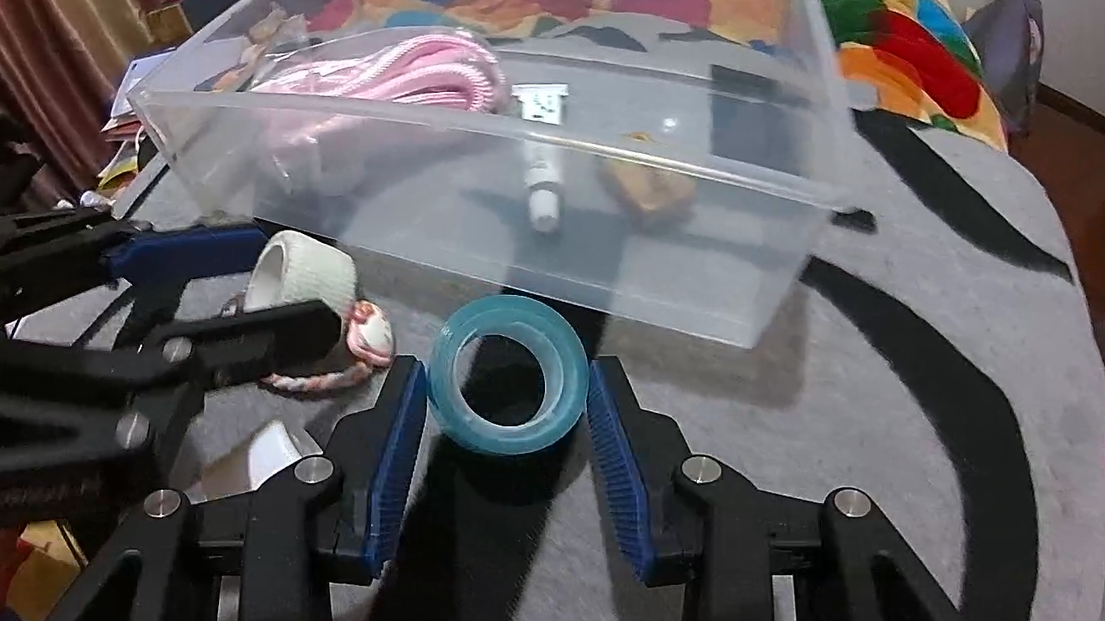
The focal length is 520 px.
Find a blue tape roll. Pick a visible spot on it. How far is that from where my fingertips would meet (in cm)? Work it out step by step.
Where the fingertips would meet: at (502, 388), depth ~ 12.9 cm
Blue tape roll: at (518, 318), depth ~ 12.6 cm
Ahead = object depth - fingertip depth = 12.6 - 12.9 = -0.3 cm
Right of the fingertips ~ 0.4 cm
Down from the fingertips ~ -1.9 cm
Total distance = sqrt(ahead**2 + right**2 + down**2) = sqrt((-0.3)**2 + 0.4**2 + (-1.9)**2) = 2.0 cm
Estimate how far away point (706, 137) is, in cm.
21.2
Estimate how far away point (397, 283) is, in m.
0.184
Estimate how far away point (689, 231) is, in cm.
12.0
